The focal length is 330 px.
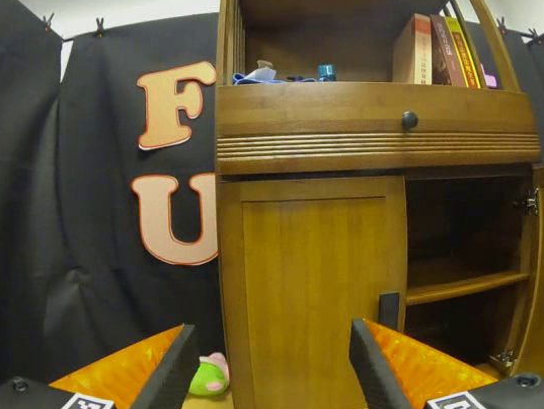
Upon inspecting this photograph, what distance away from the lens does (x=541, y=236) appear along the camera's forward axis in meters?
0.44

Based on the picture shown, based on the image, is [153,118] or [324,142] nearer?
[324,142]

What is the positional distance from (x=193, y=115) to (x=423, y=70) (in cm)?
70.4

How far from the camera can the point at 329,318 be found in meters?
0.47

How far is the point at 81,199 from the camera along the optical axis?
934mm

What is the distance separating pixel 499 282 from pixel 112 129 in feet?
3.90

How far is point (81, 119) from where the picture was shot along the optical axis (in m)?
0.95

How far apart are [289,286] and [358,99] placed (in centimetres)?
33.4

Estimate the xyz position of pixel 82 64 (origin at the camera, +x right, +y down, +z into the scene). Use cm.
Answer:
(-73.8, -59.7, 98.8)

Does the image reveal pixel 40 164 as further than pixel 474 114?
Yes

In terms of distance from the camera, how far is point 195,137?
3.228ft

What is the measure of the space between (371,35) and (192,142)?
680 millimetres

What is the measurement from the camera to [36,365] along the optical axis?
2.104ft

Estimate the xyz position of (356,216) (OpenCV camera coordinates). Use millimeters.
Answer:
(123, 21, 462)

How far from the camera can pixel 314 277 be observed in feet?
1.53

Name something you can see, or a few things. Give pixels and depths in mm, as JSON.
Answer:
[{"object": "green plush toy", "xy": [207, 377], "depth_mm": 704}, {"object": "wooden shoe cabinet", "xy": [374, 145], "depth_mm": 450}, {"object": "dark vertical handle", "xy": [389, 310], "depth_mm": 436}, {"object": "drawer knob", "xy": [408, 120], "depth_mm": 433}]

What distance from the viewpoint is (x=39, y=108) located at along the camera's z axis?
82.9cm

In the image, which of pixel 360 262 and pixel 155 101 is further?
pixel 155 101
